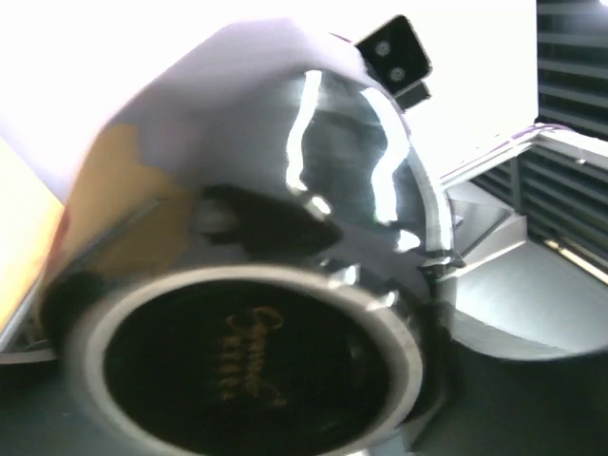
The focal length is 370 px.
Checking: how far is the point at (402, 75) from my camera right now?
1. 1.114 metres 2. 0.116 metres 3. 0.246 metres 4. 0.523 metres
3.

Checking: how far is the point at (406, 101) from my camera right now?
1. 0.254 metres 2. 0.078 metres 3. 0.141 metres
1.

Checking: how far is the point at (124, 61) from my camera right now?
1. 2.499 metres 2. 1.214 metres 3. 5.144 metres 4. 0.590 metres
4.

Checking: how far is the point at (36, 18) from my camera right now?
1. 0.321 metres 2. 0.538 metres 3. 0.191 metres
2.

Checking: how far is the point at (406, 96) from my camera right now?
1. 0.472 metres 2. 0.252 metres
2.

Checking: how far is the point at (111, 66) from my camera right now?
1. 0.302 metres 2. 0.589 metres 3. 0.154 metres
2.

